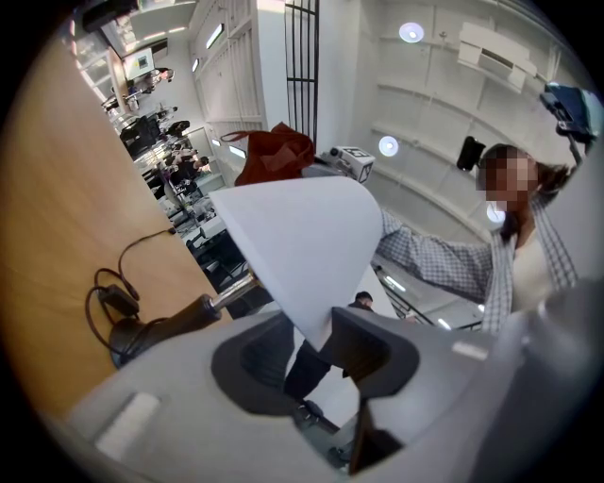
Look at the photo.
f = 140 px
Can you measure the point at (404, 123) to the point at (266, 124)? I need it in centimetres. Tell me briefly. Just about 373 cm.
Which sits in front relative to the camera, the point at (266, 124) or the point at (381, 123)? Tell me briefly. The point at (266, 124) is closer.
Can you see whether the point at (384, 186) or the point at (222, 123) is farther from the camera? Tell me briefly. That would be the point at (384, 186).
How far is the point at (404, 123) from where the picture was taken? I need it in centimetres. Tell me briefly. About 277 cm from the camera.
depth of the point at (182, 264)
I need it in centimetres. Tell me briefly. The depth is 39 cm.
